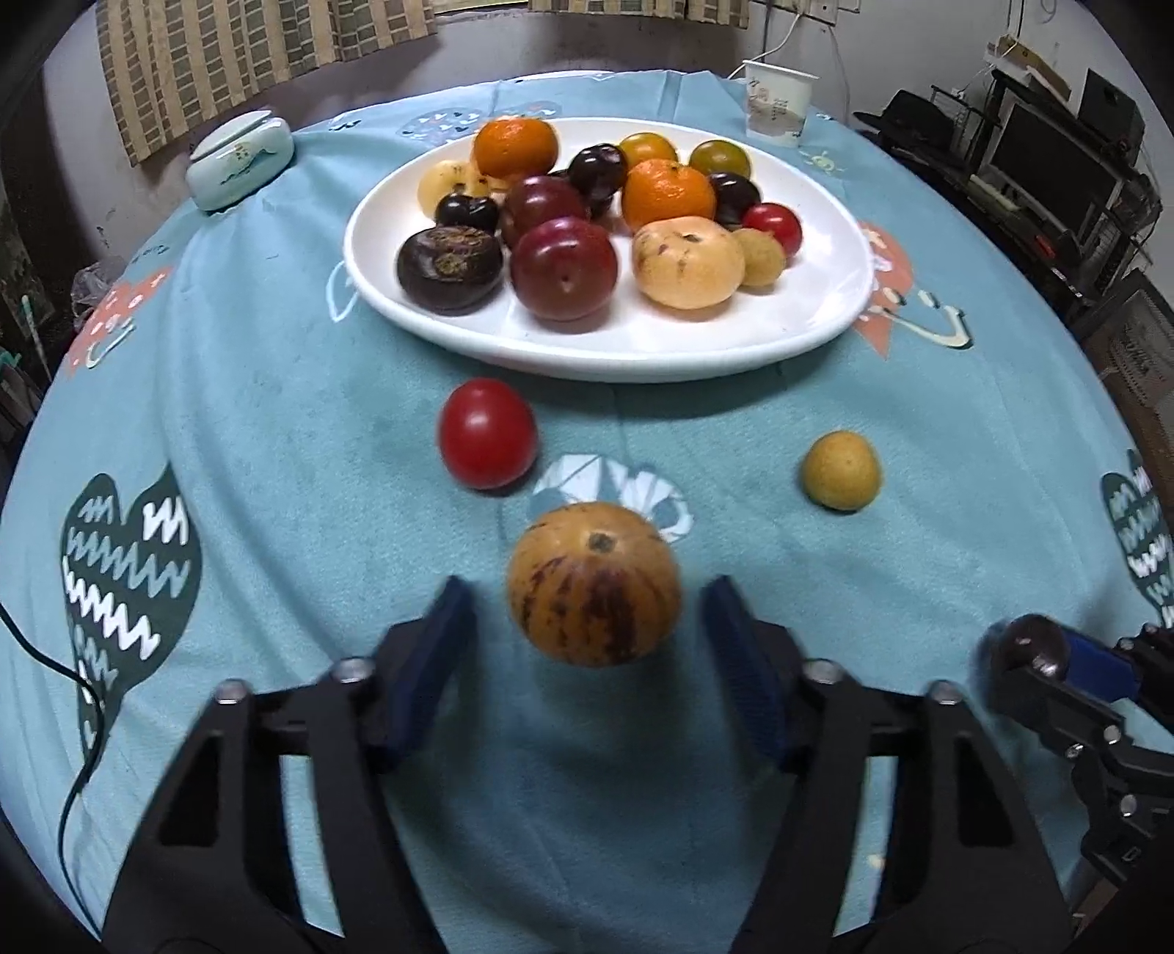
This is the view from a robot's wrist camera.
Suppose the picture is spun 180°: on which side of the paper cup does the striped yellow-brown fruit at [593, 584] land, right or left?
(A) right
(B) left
A
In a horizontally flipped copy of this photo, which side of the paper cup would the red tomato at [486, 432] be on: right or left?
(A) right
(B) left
A
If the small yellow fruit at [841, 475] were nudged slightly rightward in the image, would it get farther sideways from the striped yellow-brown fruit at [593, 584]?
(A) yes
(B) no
A
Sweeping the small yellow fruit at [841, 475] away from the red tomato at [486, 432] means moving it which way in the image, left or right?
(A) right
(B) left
A
